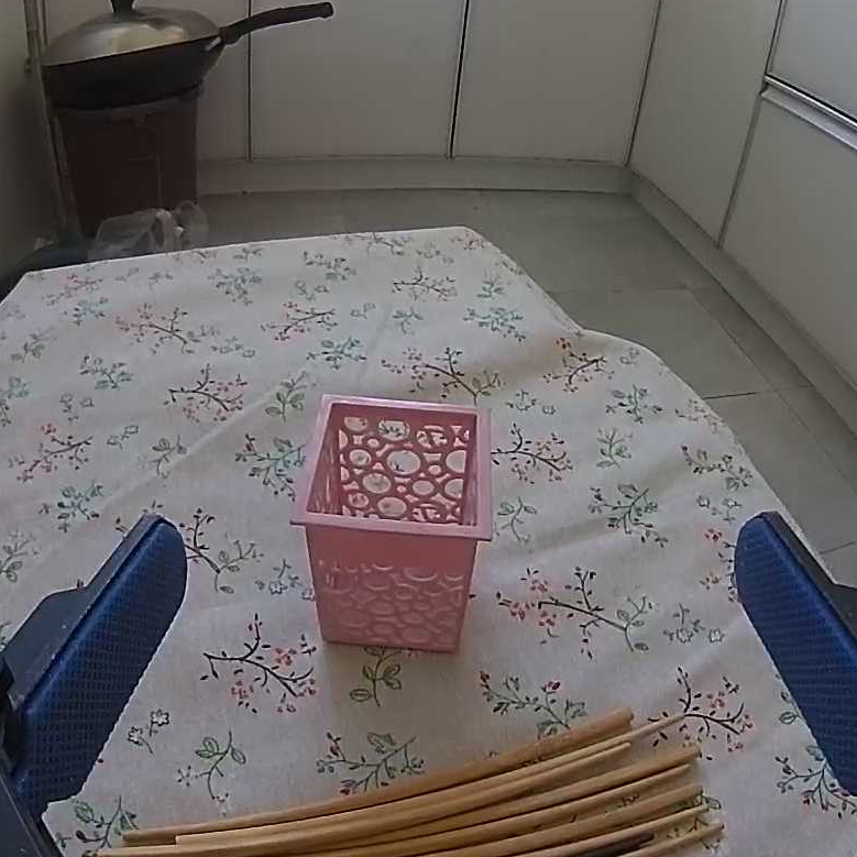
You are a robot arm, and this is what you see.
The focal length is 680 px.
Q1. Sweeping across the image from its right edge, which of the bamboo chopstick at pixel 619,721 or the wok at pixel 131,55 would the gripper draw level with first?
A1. the bamboo chopstick

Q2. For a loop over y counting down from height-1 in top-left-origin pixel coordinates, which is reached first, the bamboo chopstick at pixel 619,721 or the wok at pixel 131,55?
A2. the bamboo chopstick

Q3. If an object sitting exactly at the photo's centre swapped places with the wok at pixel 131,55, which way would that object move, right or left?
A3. left

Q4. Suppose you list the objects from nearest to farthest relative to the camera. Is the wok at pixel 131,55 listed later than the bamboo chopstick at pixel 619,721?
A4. yes

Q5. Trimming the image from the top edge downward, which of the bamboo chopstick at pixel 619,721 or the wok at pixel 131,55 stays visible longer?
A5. the bamboo chopstick

